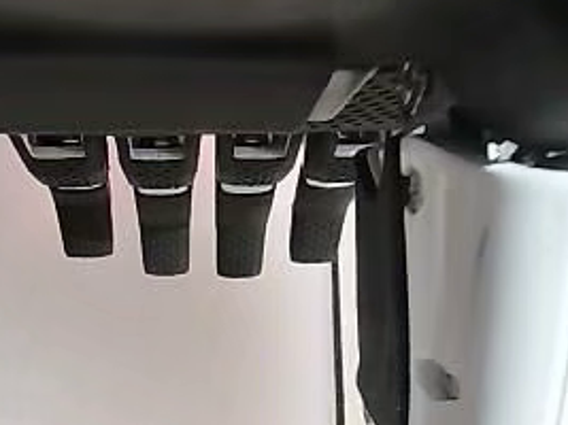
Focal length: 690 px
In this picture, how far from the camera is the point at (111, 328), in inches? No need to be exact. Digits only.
42
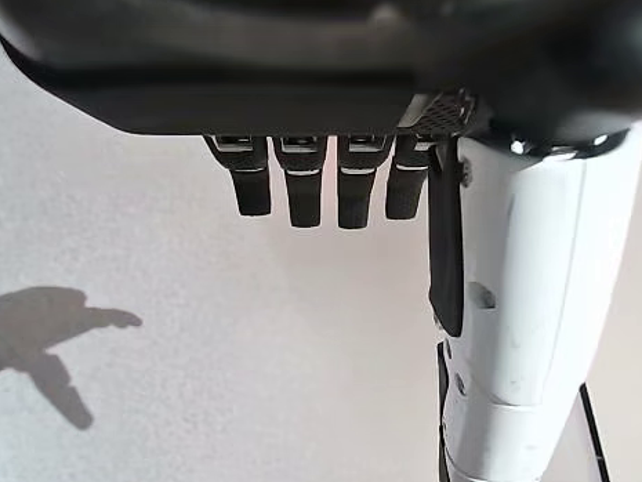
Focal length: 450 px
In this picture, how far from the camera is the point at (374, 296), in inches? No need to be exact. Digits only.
39
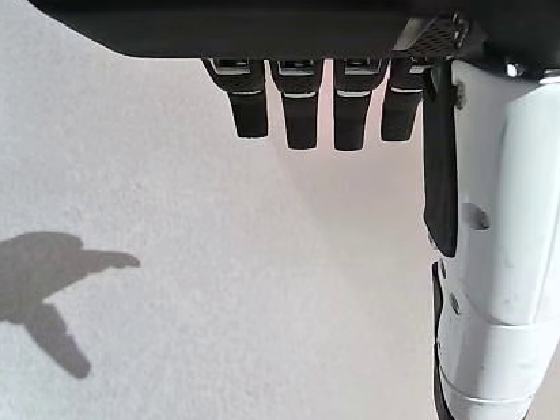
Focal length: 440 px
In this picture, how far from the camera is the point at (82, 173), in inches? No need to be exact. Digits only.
25
